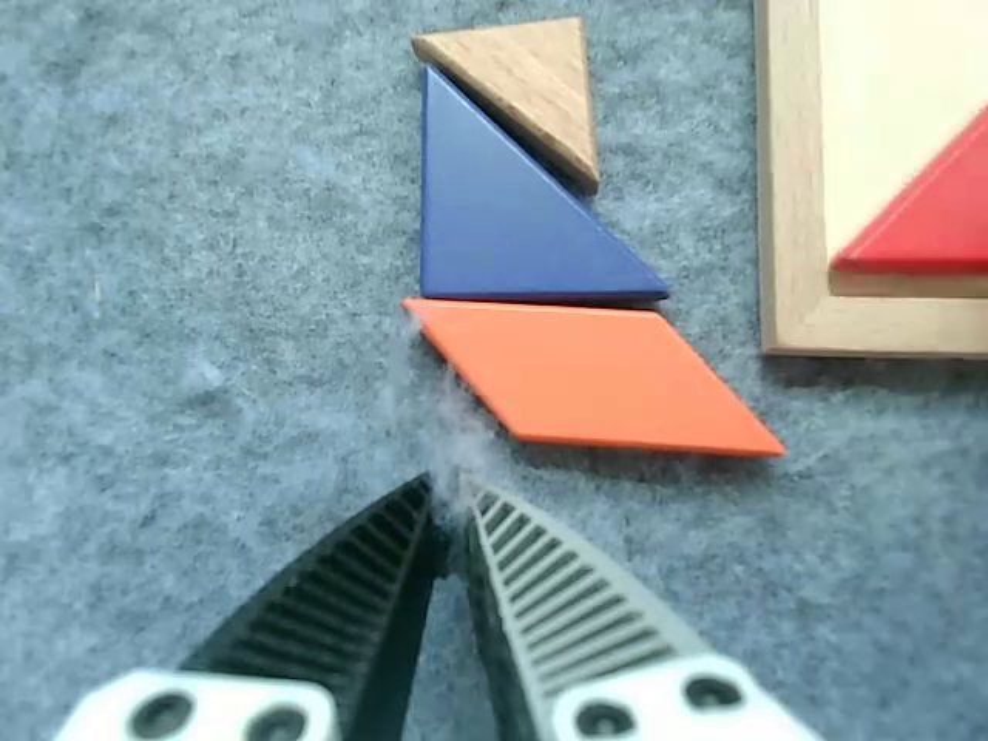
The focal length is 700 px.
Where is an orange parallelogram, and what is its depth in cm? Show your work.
Location: (596, 378)
Edge pixels: (589, 444), (598, 309)
Apparent size = √((598 − 589)² + (444 − 309)²) = 135 px
Physical size ≈ 2.5 cm
Depth = focal length × physical size / apparent size = 700 × 2.5 / 135 = 13.0 cm
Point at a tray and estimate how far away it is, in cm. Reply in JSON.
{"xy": [788, 186], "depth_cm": 12.9}
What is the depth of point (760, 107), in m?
0.138
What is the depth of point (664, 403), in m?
0.124
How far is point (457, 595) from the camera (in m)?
0.127
